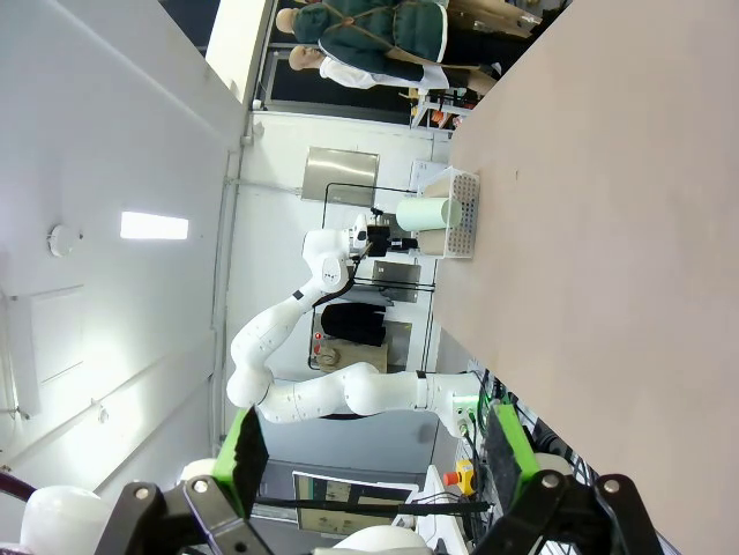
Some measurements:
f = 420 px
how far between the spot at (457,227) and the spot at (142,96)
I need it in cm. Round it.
223
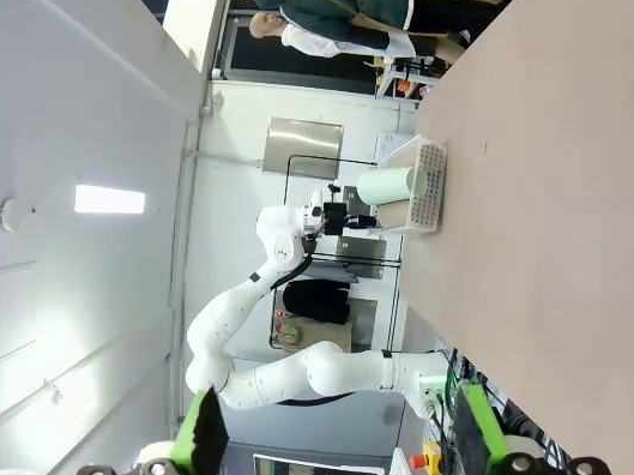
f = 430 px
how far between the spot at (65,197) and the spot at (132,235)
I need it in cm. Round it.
101
